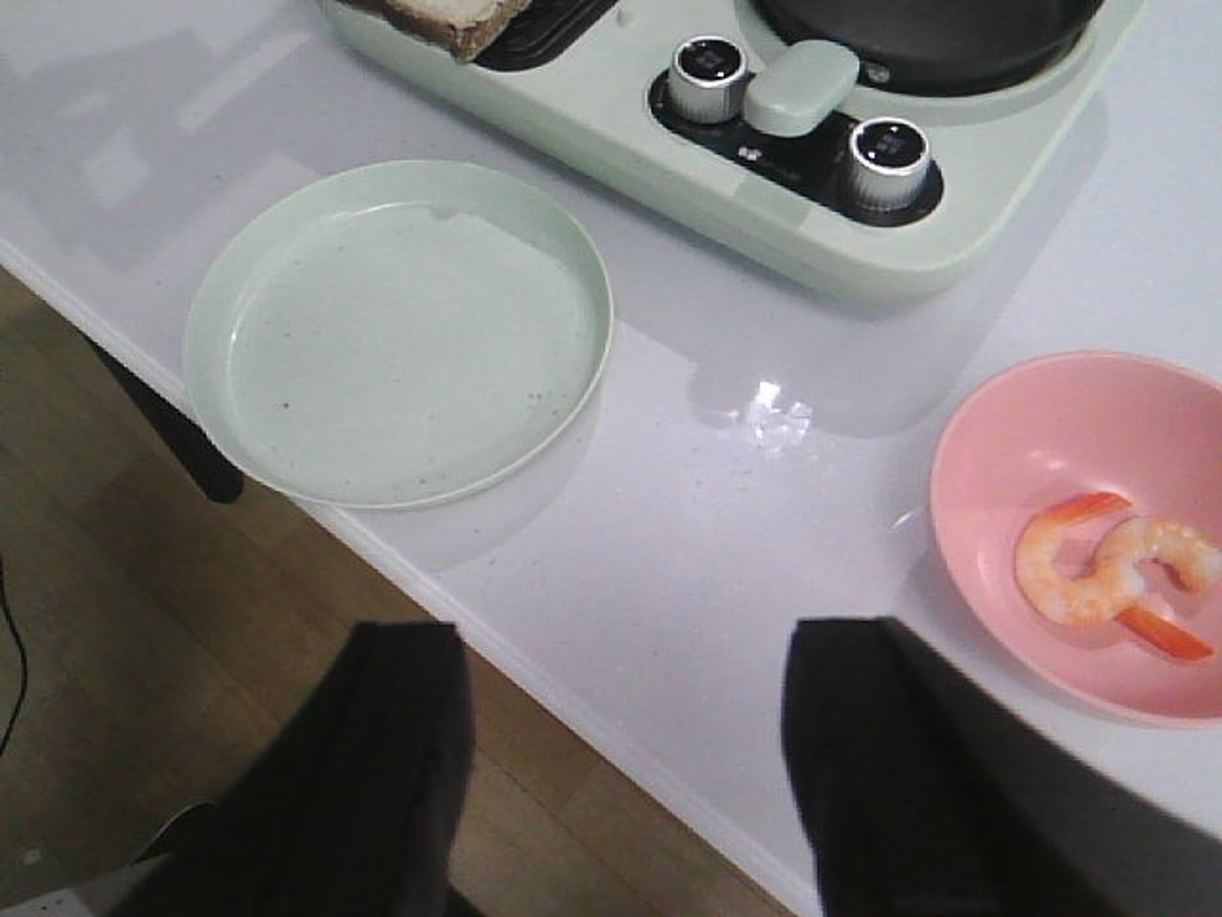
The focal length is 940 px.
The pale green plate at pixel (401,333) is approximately 184 millimeters in width.
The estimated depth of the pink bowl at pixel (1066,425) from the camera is 358 millimeters.
